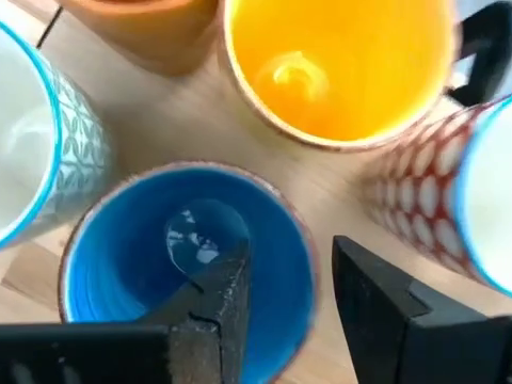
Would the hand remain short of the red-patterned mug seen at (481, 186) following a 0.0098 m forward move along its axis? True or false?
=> True.
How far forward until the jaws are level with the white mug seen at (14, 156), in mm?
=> 95 mm.
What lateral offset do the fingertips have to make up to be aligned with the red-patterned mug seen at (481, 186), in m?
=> Right: 0.069 m.
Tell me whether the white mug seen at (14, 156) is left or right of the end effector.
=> Left.
